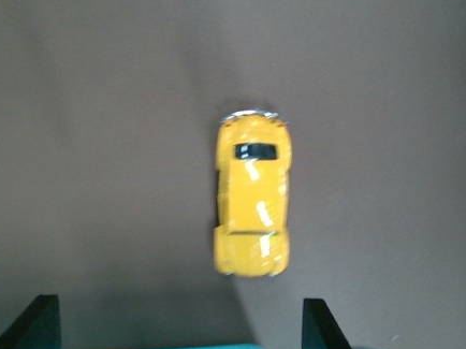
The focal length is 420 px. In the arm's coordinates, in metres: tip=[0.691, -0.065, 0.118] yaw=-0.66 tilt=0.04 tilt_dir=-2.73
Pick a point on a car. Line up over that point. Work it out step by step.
Car: at (252, 194)
Spot straight below the gripper: (197, 216)
Offset right in the picture ~ 0.036 m
Offset up in the picture ~ 0.022 m
Picture right, in the arm's axes = (cos(yaw), sin(yaw)) = (cos(-0.66), sin(-0.66)) = (0.790, -0.613)
Picture up, in the arm's axes = (-sin(yaw), cos(yaw)) = (0.613, 0.790)
Move = offset right * picture right + offset up * picture up = 0.036 * (0.790, -0.613) + 0.022 * (0.613, 0.790) = (0.042, -0.005) m
Goal = tip + move = (0.691, -0.065) + (0.042, -0.005) = (0.733, -0.070) m
Distance to move = sqrt(0.042**2 + (-0.005)**2) = 0.042 m
Lined up already (within 0.02 m)? 0.042 >= 0.02, so no
